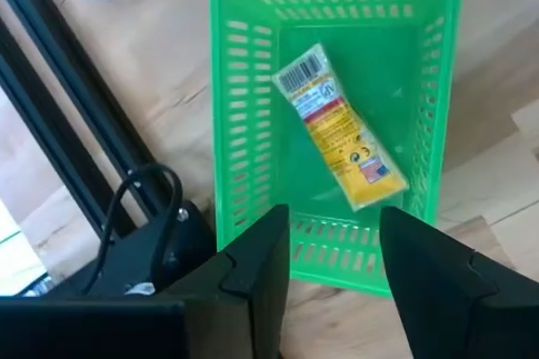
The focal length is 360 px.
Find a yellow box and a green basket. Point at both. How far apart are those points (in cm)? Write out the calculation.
Yellow box: at (342, 141), depth ≈ 20.3 cm
Green basket: at (232, 126), depth ≈ 19.7 cm
Difference across the image ≈ 6.1 cm
Depth difference = 20.3 - 19.7 = 0.6 cm
Straight-line distance = sqrt(difference across the image^2 + depth difference^2) = sqrt(6.1^2 + 0.6^2) = 6.1 cm
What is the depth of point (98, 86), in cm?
27.1
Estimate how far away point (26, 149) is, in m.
0.32
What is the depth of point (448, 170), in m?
0.21
